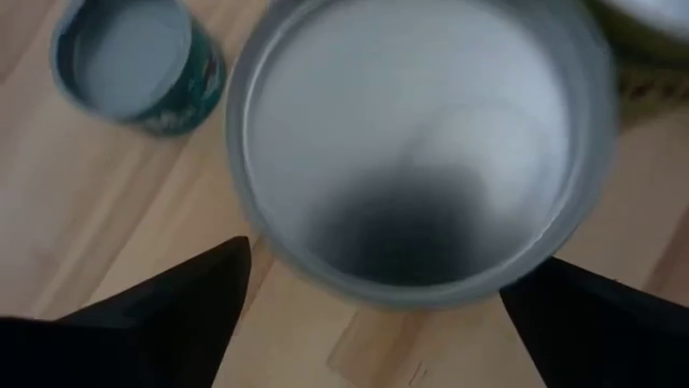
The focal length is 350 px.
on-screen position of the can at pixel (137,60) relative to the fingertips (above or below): Above
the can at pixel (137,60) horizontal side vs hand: Left
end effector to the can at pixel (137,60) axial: 6.6 cm
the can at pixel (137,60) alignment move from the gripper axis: 10.2 cm to the left, 6.0 cm up
